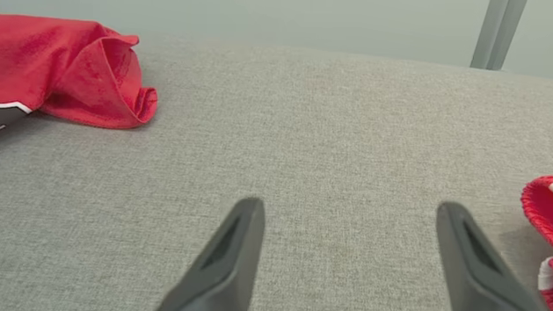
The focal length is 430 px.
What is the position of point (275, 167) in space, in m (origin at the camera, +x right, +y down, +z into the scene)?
(0.000, 0.008, 0.268)

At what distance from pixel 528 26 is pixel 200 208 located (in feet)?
2.251

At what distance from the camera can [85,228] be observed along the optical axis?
0.229 metres

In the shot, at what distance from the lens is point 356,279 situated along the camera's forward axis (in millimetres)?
203

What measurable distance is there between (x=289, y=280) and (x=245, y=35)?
2.000 ft

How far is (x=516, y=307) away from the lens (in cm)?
6.6

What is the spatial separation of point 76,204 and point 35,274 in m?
0.045

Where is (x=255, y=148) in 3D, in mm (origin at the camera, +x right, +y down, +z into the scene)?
(-13, -4, 283)

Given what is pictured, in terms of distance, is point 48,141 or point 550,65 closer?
point 48,141

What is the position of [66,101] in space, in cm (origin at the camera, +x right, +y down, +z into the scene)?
(-13.9, -3.5, 30.7)

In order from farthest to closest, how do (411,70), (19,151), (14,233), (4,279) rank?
(411,70) → (19,151) → (14,233) → (4,279)

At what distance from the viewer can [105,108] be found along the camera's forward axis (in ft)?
0.970

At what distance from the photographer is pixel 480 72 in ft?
1.396

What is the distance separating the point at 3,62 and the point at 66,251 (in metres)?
0.136

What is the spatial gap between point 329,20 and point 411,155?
490 mm

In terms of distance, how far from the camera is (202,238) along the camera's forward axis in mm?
223

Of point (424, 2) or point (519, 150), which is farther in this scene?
point (424, 2)

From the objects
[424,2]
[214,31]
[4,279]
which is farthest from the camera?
[214,31]

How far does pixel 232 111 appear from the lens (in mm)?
321

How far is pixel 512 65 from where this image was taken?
722 mm

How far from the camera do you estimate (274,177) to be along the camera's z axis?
0.853 feet

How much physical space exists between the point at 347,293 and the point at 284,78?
0.217 metres
